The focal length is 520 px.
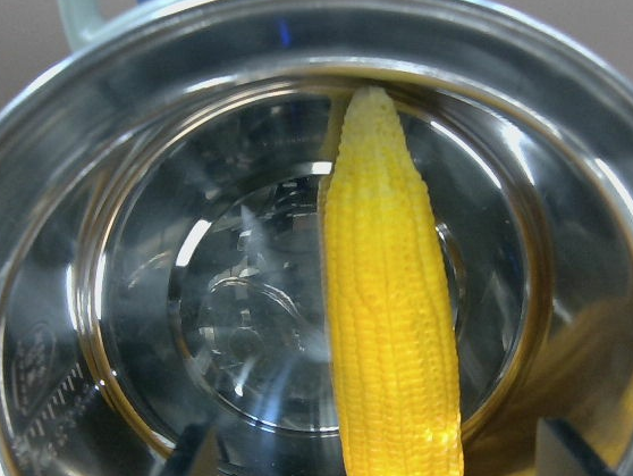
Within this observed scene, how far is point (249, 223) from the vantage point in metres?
0.23

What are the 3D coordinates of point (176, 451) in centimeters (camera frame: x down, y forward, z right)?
(5.2, 13.0, -3.4)

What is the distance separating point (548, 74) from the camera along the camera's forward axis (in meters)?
0.13

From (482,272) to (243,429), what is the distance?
13.5cm

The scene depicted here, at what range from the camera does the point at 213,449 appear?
144mm

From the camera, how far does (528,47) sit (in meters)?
0.12

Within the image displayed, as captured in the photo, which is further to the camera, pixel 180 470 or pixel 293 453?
pixel 293 453

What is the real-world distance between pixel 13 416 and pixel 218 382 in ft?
0.32

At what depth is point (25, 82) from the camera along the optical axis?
9.52 inches

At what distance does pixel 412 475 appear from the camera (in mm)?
199

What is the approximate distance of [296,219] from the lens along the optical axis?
0.23 metres

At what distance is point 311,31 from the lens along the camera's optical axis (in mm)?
121

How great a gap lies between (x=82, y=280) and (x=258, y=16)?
0.13m

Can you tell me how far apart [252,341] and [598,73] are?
0.586ft

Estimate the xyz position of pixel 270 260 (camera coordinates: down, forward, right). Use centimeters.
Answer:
(1.0, 23.3, -2.0)

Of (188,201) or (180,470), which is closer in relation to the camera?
(180,470)

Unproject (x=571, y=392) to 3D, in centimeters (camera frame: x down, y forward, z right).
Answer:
(6.0, 20.0, 9.9)

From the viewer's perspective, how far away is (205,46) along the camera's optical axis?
121 mm

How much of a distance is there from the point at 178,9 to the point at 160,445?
19.5 centimetres

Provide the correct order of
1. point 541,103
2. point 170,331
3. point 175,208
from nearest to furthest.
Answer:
point 541,103 < point 175,208 < point 170,331

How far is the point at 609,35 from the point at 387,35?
0.19 m

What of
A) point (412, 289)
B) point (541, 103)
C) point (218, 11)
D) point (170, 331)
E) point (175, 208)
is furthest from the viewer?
point (170, 331)

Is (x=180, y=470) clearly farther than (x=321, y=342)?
No
